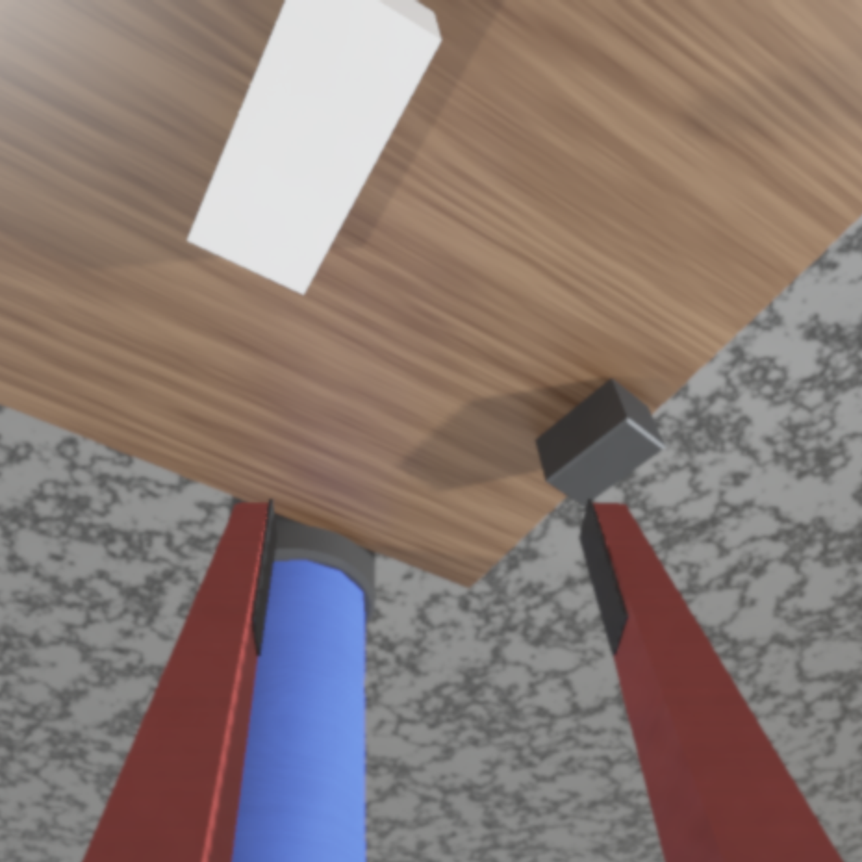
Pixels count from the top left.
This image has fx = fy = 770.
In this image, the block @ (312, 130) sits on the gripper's left.
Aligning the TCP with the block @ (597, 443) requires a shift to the right.
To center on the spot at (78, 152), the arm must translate left.
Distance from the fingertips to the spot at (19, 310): 25.3cm.
